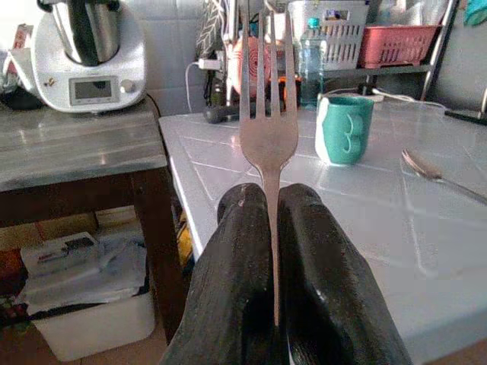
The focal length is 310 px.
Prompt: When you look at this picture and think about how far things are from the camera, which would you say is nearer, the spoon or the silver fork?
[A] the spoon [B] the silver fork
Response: [B]

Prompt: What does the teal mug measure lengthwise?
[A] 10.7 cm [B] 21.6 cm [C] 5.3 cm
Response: [A]

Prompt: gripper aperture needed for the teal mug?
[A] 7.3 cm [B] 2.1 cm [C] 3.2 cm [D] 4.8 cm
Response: [A]

